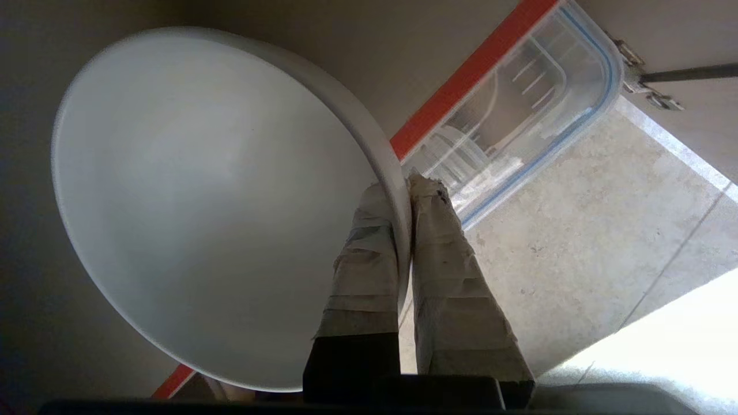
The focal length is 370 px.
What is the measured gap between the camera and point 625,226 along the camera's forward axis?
1.916 feet

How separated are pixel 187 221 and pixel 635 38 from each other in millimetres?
390

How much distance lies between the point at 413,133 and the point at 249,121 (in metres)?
0.070

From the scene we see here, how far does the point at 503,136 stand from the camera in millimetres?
334

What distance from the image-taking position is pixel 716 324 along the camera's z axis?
57.7 centimetres

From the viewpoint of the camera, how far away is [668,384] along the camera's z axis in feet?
2.058

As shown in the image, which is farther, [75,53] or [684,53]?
[684,53]

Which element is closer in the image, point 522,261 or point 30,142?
point 30,142

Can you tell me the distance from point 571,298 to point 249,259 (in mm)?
631

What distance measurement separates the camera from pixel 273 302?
179mm

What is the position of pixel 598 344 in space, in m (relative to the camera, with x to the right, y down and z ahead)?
(0.405, 0.238, 0.648)

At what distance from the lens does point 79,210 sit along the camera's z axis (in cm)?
14.7

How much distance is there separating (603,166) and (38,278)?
2.271ft

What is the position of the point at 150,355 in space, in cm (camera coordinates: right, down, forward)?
(-15.4, 10.1, 25.6)

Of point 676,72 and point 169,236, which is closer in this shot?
point 169,236

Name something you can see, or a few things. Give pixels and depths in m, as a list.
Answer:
- dish [190, 196]: 0.171 m

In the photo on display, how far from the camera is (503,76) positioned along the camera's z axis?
33.8 centimetres

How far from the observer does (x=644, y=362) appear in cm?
63.1
